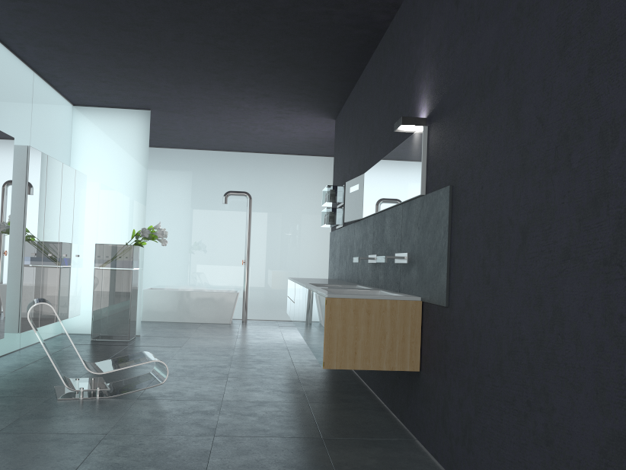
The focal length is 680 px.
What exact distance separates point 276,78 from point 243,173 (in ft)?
20.5

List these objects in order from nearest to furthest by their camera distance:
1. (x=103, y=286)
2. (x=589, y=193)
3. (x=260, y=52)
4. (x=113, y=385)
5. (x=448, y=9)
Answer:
(x=589, y=193)
(x=448, y=9)
(x=113, y=385)
(x=260, y=52)
(x=103, y=286)

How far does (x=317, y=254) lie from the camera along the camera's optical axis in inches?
604

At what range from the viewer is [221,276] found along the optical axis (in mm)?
15144

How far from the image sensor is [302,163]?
15.4 metres

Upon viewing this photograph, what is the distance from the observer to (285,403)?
246 inches

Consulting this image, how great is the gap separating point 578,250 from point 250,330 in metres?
10.4

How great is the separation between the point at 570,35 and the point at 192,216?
1286 cm

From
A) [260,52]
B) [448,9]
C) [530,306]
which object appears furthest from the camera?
[260,52]

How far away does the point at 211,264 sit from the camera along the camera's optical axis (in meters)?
15.1

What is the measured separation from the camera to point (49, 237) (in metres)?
8.93

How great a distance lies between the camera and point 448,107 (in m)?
4.64

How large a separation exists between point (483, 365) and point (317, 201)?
465 inches

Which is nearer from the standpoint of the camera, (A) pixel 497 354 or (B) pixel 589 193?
(B) pixel 589 193

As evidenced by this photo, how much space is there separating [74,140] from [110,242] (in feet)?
5.88

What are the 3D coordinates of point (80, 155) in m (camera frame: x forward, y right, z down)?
(11.22, -3.85, -1.32)

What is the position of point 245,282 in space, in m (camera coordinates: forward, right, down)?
(14.43, -1.44, 1.03)

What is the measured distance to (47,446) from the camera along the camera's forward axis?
4563 millimetres

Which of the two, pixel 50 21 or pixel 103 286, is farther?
pixel 103 286

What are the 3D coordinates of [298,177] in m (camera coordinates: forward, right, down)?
(15.39, -0.34, -1.30)

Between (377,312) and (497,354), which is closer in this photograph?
(497,354)

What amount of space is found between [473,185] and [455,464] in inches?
67.5

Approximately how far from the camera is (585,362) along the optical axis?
8.49 feet
